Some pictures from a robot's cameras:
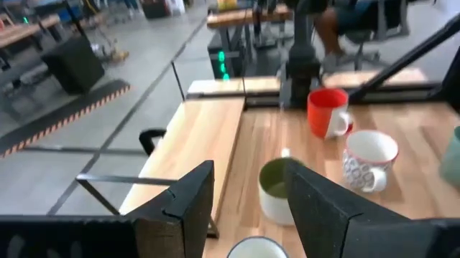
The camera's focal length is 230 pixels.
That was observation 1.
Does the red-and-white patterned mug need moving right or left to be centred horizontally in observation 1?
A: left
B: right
A
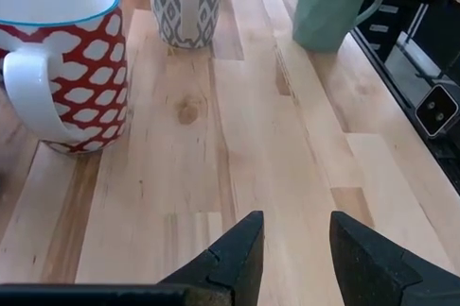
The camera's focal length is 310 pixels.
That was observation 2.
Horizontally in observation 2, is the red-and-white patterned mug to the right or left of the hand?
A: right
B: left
B
